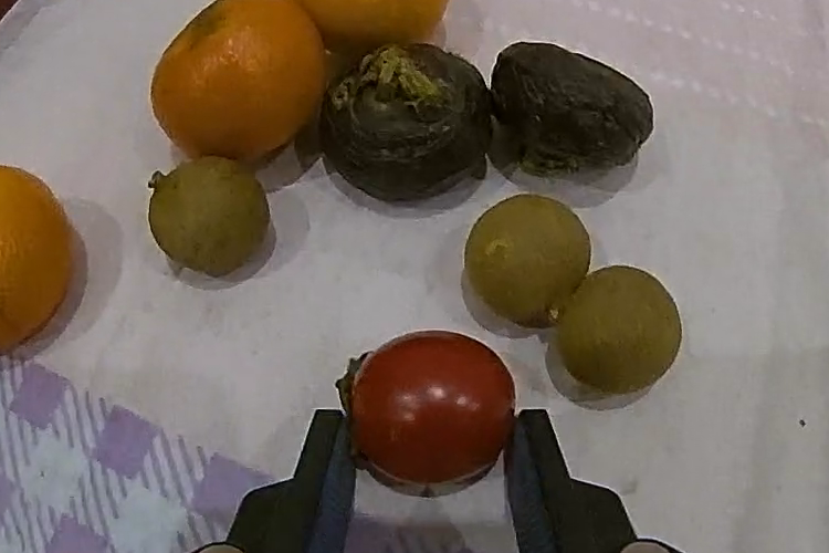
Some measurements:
**Question:** Once the picture is given a quarter turn to the right, is the dark brown wrinkled fruit at <570, 113> positioned lower or higher than the red tomato at <429, 403>?
**Answer:** Lower.

**Question:** If a banner gradually covered the image from the top down, which of the red tomato at <429, 403> or the dark brown wrinkled fruit at <570, 113> would be hidden first?
**Answer:** The dark brown wrinkled fruit.

**Question:** If you edit the photo so the red tomato at <429, 403> and the dark brown wrinkled fruit at <570, 113> trade places, would the red tomato at <429, 403> then be on the right or left of the dark brown wrinkled fruit at <570, 113>?
**Answer:** Right.

